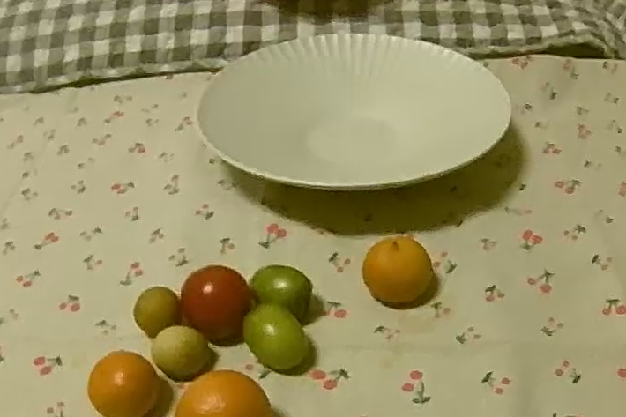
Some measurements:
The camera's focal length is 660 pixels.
Give me the range from the camera to the red tomato at (213, 293). (Unit: mm) Digits only.
=> 325
Let's figure out how wide the red tomato at (213, 293) is. (Unit: mm) Digits only.
=> 34
Measure the red tomato at (213, 293) to the white plate at (346, 110), straight line. (Unit: mm) Digits only.
=> 223
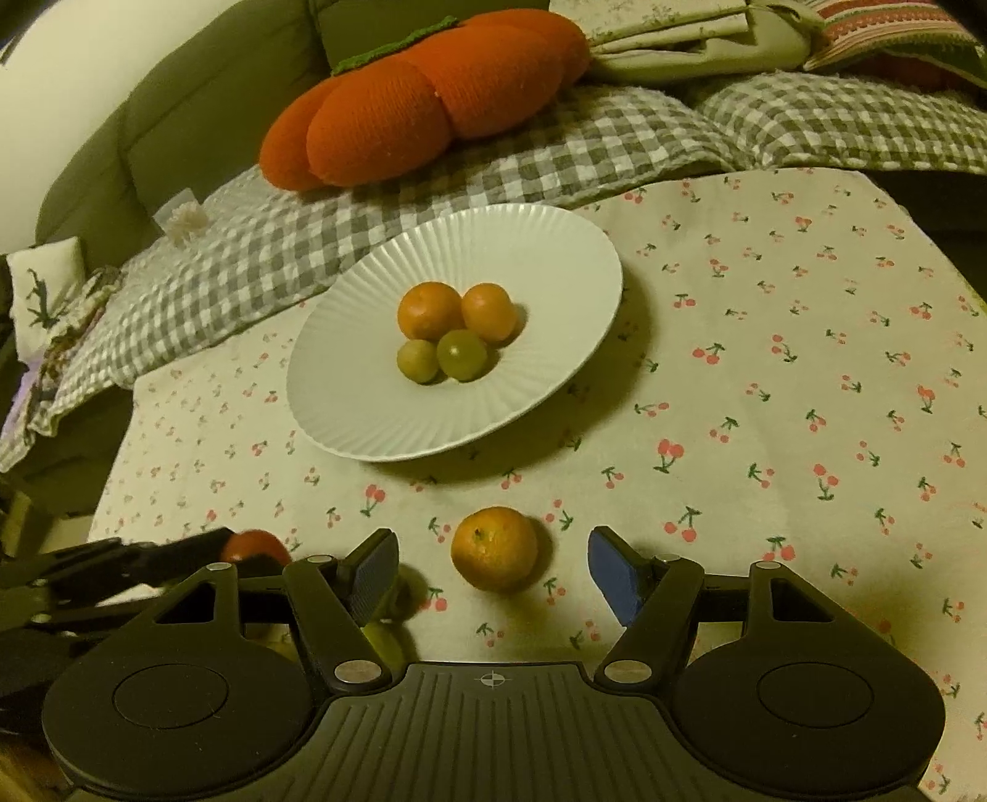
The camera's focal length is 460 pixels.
Give me the range from the camera to the white plate at (351, 399). (Unit: mm) Digits only.
=> 263
Let's figure out how wide the green fruit at (464, 355) is. (Unit: mm) Digits only.
=> 30
Measure the green fruit at (464, 355) to the white plate at (351, 399), straight line. (Unit: mm) Digits only.
=> 73
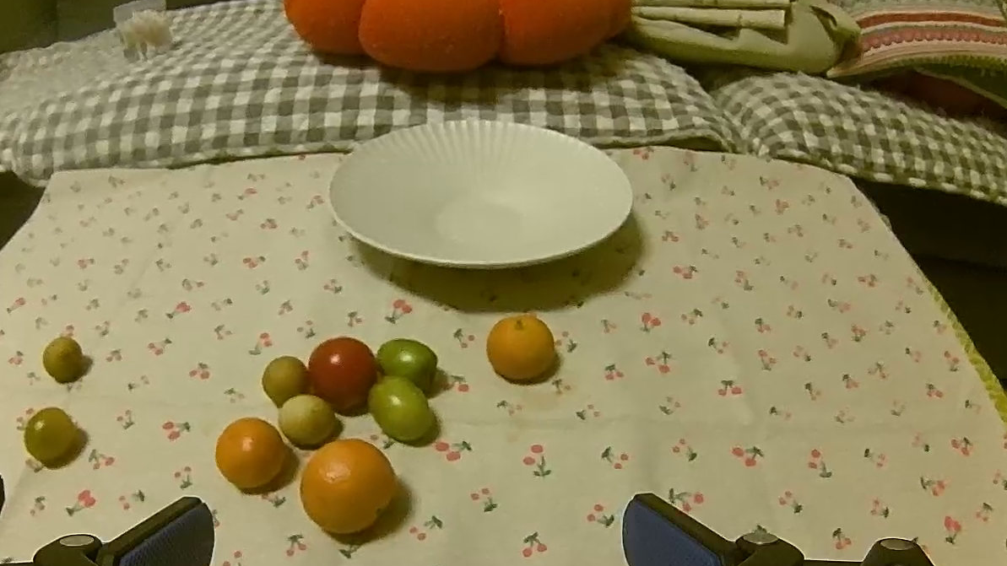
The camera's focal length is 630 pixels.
Give me the range from the camera to the red tomato at (341, 366). (Unit: mm) Digits only.
=> 317
Measure the white plate at (486, 195) to the large orange at (345, 477), straight line. (Unit: mm) Digits only.
=> 293
